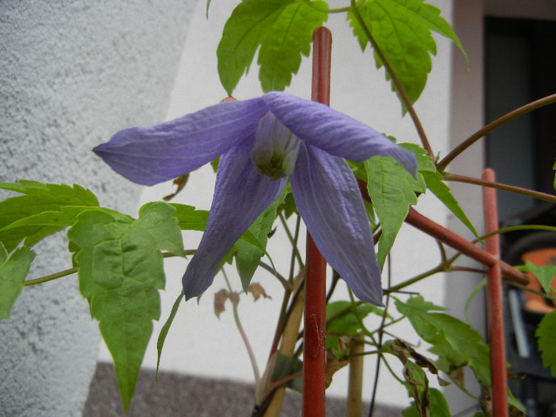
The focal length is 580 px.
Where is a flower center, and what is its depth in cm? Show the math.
Pixel: (274, 148)
Edges: (268, 112), (279, 177)
Apparent size = √((279 − 268)² + (177 − 112)²) = 66 px
Actual size ≈ 1.7 cm
Distance = focal length × actual size / apparent size = 580 × 1.7 / 66 = 14.9 cm
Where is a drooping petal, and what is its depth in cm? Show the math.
Pixel: (180, 142)
Edges: (109, 164), (266, 112)
Apparent size = √((266 − 109)² + (164 − 112)²) = 165 px
Actual size ≈ 3.8 cm
Distance = focal length × actual size / apparent size = 580 × 3.8 / 165 = 13.4 cm
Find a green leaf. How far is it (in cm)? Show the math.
Pixel: (125, 279)
Edges: (123, 215), (126, 409)
Apparent size = √((126 − 123)² + (409 − 215)²) = 194 px
Actual size ≈ 4.3 cm
Distance = focal length × actual size / apparent size = 580 × 4.3 / 194 = 12.9 cm
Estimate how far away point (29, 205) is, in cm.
17.1
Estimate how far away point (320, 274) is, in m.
0.16
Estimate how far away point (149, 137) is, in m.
0.13
